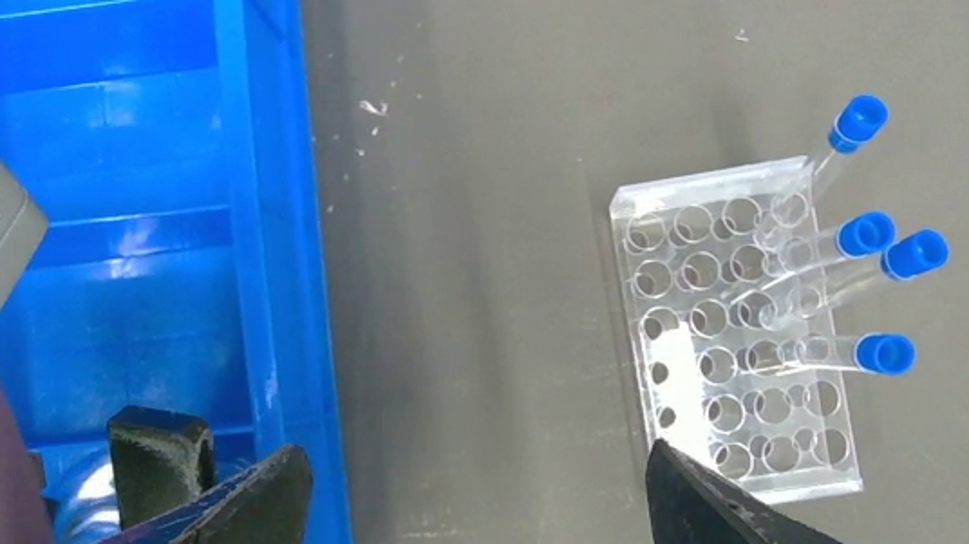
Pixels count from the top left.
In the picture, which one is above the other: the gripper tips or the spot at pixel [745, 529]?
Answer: The gripper tips.
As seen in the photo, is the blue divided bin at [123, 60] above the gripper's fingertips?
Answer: Yes.
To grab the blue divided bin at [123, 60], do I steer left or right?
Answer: Left.
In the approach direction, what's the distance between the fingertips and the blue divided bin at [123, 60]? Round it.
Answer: 0.22 m.
